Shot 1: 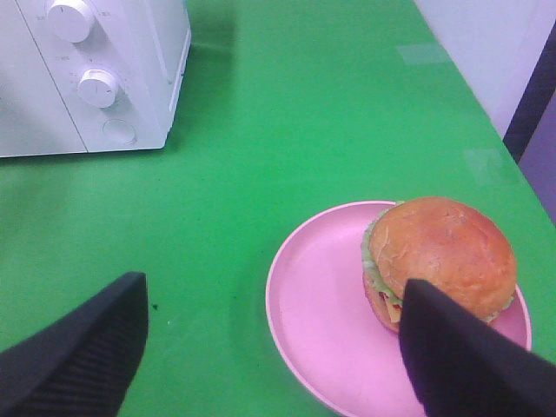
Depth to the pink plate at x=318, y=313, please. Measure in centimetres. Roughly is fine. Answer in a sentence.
That's 39 centimetres.
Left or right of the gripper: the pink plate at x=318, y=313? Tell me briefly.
Right, judging by the image.
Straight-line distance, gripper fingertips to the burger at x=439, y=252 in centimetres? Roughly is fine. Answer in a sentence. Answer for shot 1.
It measures 22 centimetres.
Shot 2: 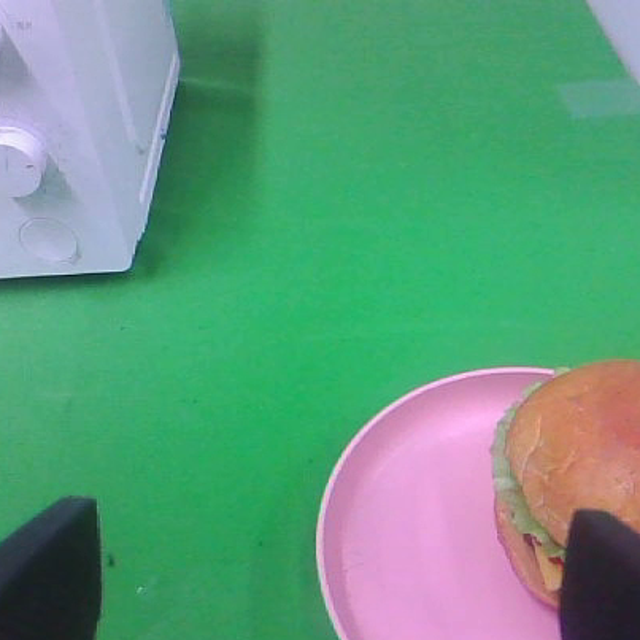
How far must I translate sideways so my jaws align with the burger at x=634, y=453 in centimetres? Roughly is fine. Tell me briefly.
Looks like 12 centimetres right.
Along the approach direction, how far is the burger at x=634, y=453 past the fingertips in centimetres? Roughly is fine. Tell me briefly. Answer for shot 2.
Something like 17 centimetres.
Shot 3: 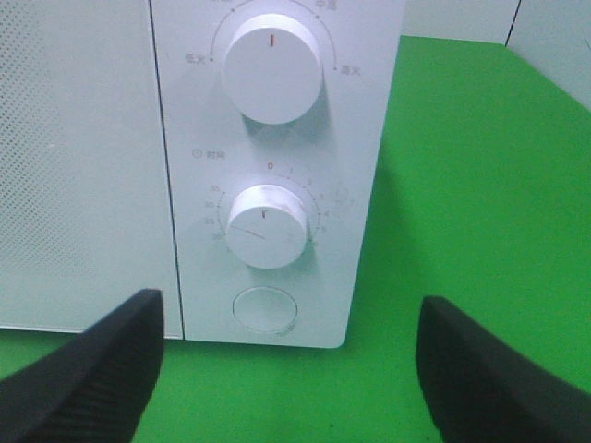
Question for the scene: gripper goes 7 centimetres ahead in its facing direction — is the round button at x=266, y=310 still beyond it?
Yes
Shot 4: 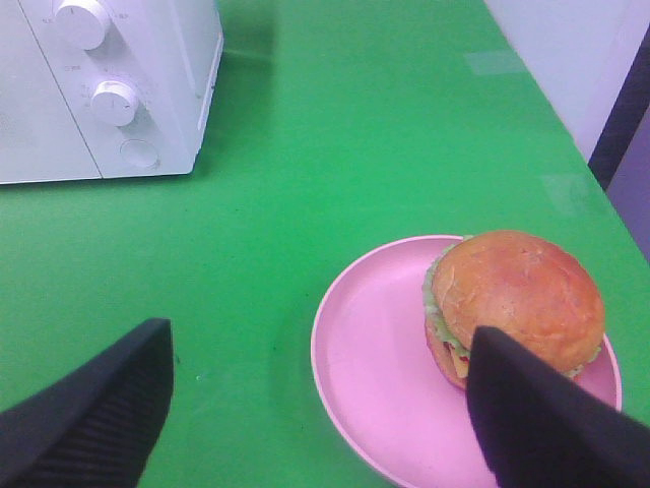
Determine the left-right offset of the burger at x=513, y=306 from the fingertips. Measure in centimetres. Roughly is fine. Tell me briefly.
Approximately 12 centimetres right.
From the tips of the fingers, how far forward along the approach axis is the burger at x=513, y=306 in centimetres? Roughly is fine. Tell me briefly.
17 centimetres from the fingertips.
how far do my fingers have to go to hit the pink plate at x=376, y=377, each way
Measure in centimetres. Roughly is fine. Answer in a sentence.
Head 4 centimetres right, 17 centimetres down and 21 centimetres forward.
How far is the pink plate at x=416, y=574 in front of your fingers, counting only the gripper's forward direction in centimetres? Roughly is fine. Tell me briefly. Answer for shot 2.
22 centimetres along the approach axis.
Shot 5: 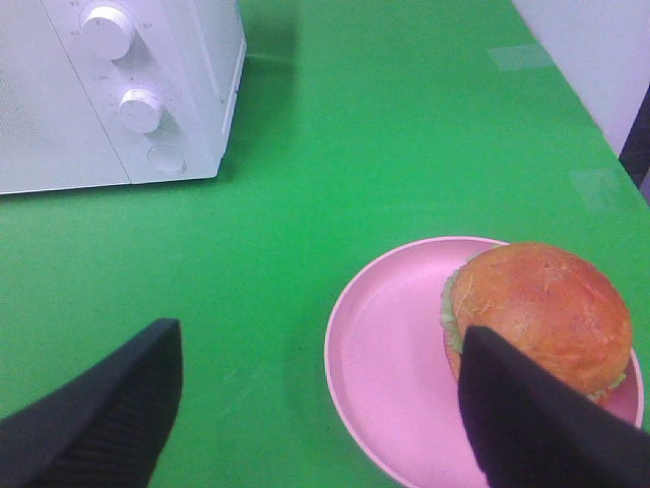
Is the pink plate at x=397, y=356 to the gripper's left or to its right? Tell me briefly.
Right!
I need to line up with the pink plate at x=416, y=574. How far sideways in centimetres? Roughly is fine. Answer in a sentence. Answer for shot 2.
It's 4 centimetres right.
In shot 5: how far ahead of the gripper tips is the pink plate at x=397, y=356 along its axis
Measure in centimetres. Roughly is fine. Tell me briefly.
Looks like 22 centimetres.
